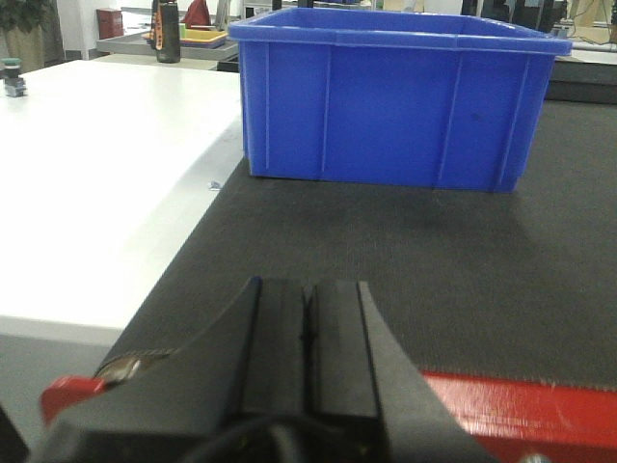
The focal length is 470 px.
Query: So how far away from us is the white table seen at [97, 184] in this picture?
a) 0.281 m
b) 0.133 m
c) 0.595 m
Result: c
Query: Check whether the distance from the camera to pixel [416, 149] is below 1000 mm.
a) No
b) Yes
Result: b
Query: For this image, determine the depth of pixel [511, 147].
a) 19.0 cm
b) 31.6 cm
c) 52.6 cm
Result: c
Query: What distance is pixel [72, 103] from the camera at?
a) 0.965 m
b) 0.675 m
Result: a
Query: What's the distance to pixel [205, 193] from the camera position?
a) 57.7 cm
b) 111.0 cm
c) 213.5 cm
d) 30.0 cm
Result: a
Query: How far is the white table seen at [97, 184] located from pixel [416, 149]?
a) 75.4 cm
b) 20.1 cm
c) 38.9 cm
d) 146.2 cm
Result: c
